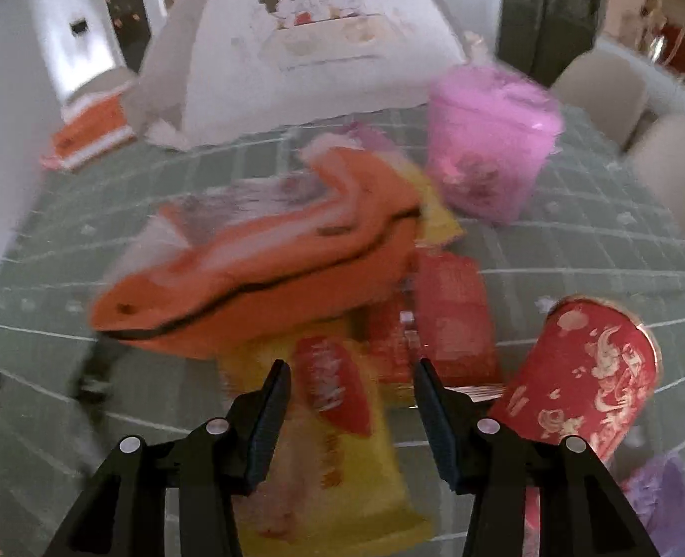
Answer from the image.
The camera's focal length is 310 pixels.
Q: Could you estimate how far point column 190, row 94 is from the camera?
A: approx. 27.4 centimeters
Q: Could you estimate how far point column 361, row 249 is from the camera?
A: approx. 10.1 centimeters
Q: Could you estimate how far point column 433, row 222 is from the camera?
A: approx. 18.0 centimeters
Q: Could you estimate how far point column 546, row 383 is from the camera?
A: approx. 8.5 centimeters
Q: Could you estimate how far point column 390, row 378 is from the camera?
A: approx. 12.8 centimeters
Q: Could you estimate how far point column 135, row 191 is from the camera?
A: approx. 25.7 centimeters
